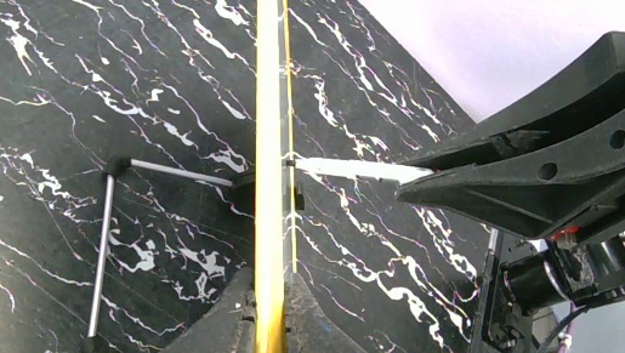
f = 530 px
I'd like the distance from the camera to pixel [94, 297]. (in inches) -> about 12.8 in
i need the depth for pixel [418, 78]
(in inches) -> about 29.7 in
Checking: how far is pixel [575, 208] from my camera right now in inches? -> about 9.9 in
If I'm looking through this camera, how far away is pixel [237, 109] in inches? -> about 19.5 in
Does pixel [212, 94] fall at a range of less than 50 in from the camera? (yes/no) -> yes
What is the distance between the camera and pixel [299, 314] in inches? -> about 4.1 in
